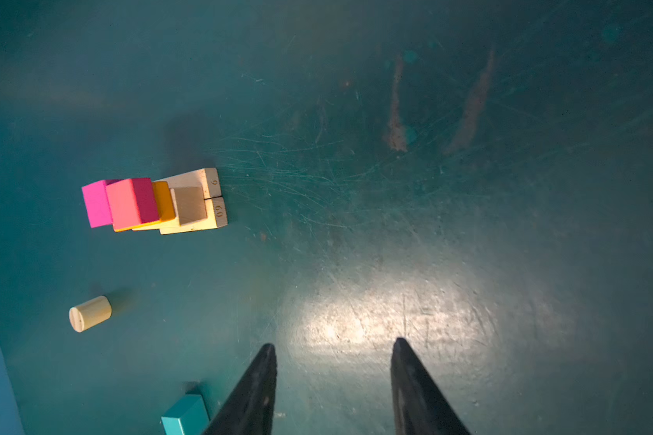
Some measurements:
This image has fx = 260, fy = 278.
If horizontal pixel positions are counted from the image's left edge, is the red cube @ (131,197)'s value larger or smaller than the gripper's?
smaller
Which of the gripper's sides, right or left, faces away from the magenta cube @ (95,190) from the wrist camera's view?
right
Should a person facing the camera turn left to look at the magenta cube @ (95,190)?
no
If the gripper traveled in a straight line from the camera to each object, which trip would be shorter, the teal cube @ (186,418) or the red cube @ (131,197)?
the red cube
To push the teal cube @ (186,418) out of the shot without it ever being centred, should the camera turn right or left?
right
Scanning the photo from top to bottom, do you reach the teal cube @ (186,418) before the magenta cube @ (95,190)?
no
